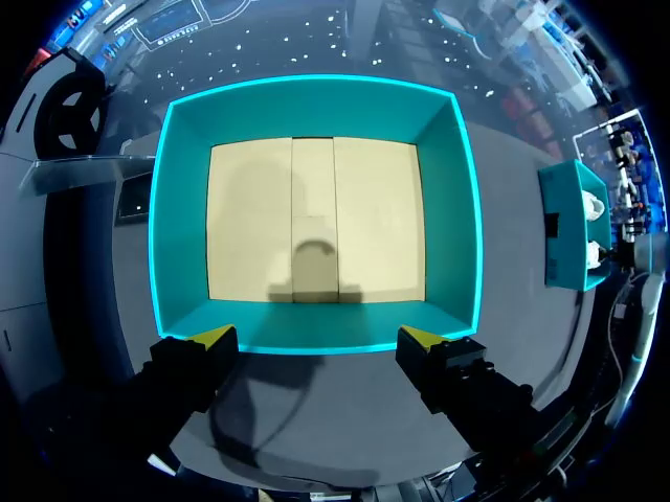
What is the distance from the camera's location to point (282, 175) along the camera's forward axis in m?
0.325

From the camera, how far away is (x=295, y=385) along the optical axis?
0.338m

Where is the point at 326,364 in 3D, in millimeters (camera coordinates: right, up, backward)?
(-3, -192, -339)

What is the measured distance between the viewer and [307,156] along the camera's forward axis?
12.82 inches

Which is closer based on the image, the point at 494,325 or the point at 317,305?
the point at 317,305

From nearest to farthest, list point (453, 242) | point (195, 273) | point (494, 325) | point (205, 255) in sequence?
point (453, 242) → point (195, 273) → point (205, 255) → point (494, 325)

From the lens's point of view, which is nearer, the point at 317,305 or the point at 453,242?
the point at 453,242

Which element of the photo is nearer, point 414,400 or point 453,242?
point 453,242

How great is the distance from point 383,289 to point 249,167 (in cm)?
28.6

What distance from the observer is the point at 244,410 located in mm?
336

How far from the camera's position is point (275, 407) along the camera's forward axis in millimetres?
337

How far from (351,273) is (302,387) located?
224 millimetres

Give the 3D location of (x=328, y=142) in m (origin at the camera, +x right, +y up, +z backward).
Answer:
(0.001, 0.173, -0.326)

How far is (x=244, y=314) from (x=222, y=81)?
45.3 centimetres

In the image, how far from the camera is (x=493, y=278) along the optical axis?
0.348m

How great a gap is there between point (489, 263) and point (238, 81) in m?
0.615

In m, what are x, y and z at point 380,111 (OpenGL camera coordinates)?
(0.071, 0.189, -0.252)

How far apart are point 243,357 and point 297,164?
1.097ft

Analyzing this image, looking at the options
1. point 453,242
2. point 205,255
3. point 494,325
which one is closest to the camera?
point 453,242

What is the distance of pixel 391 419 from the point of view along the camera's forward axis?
0.346m

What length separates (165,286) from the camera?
21.3 cm

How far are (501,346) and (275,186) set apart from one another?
0.576 m

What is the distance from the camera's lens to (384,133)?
0.308 metres
